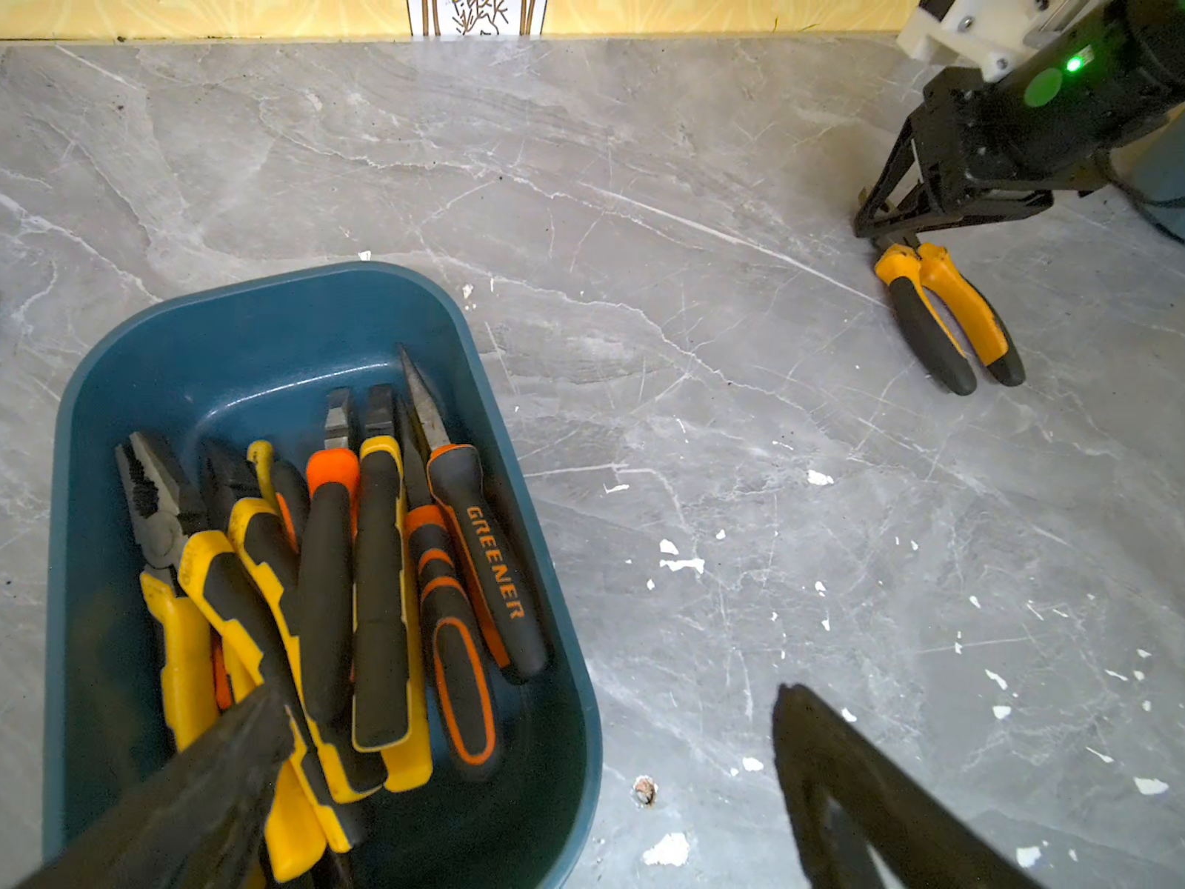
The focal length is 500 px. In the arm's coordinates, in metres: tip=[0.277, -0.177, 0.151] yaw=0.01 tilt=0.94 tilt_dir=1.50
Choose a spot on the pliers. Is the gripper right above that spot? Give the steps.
Pliers: at (912, 267)
Where the gripper would land: (498, 705)
Offset right in the image ≈ 0.271 m
Offset up in the image ≈ 0.241 m
Image right, in the arm's axes = (cos(yaw), sin(yaw)) = (cos(0.01), sin(0.01)) = (1.000, 0.010)
Image up, in the arm's axes = (-sin(yaw), cos(yaw)) = (-0.010, 1.000)
Move = offset right · image right + offset up · image up = 0.271 · (1.000, 0.010) + 0.241 · (-0.010, 1.000) = (0.269, 0.244) m
Goal = tip + move = (0.277, -0.177) + (0.269, 0.244) = (0.546, 0.067) m
Distance to move = √(0.269² + 0.244²) = 0.363 m
Lined up (within 0.02 m)? 0.363 ≥ 0.02, so no
